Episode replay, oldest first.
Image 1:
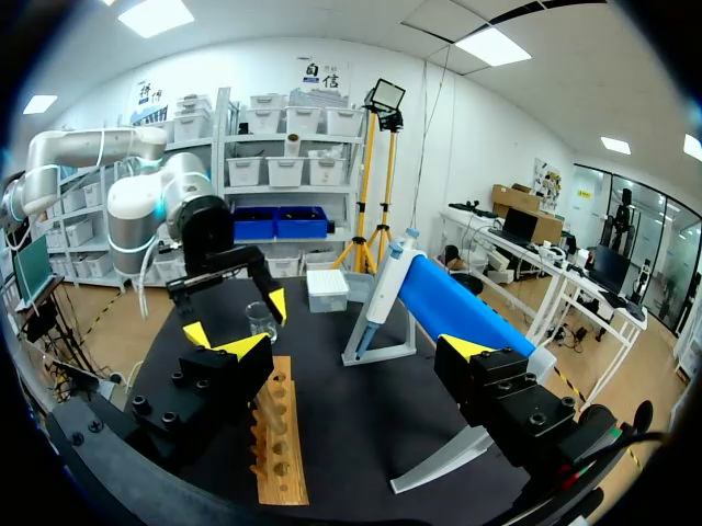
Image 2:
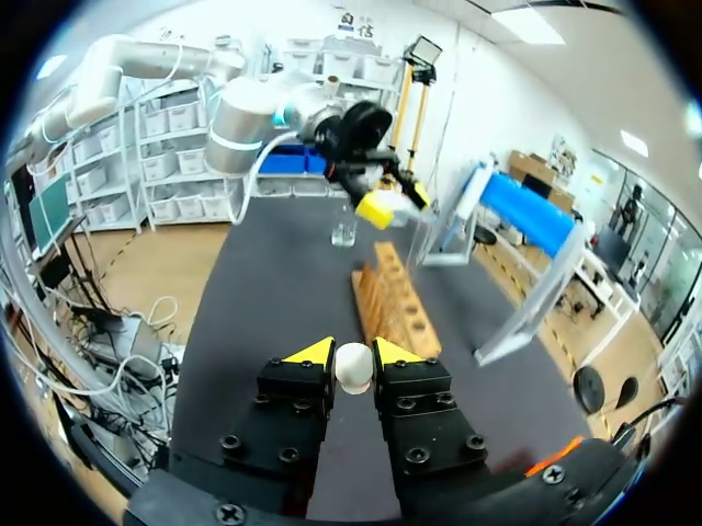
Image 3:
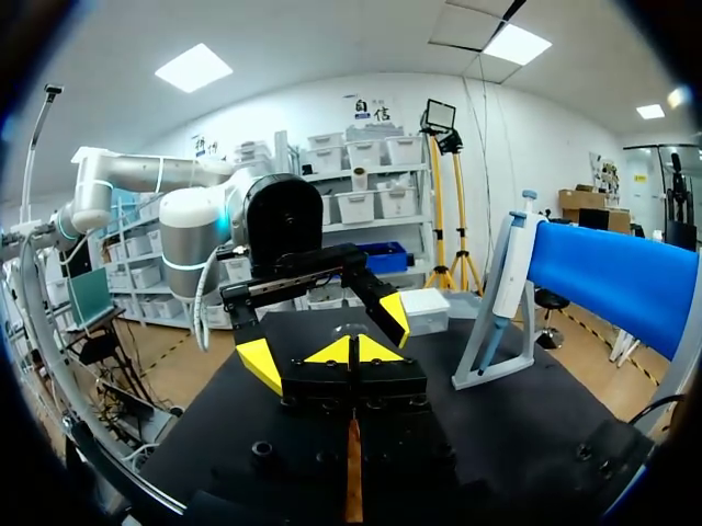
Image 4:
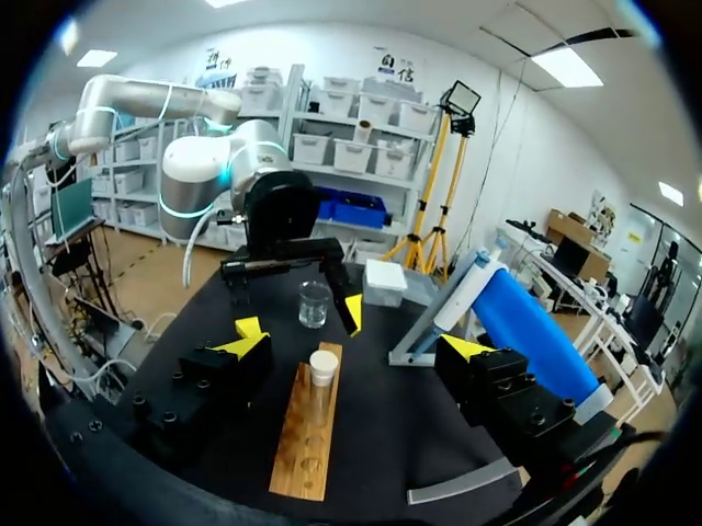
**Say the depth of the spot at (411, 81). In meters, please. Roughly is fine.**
1.8 m

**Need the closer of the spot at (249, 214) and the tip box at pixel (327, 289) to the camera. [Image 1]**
The tip box at pixel (327, 289)

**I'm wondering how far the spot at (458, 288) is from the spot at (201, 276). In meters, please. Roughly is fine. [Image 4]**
2.0 m

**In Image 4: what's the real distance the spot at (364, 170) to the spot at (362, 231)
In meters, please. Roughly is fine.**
0.7 m

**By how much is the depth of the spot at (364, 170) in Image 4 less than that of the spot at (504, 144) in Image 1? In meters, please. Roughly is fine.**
0.9 m

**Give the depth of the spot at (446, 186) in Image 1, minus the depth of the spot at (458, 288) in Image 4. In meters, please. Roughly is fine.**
2.3 m

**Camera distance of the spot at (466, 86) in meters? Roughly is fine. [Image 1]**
2.2 m

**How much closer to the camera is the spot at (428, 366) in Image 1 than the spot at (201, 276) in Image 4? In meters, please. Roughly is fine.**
1.2 m

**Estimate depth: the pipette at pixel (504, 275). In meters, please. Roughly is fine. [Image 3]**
0.2 m

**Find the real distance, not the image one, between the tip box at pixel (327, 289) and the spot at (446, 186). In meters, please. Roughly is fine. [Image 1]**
2.5 m

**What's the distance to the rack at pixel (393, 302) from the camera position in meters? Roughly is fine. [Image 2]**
0.3 m

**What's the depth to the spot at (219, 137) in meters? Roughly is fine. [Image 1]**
1.4 m

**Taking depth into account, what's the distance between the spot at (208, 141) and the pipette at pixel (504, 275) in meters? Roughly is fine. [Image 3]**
3.1 m

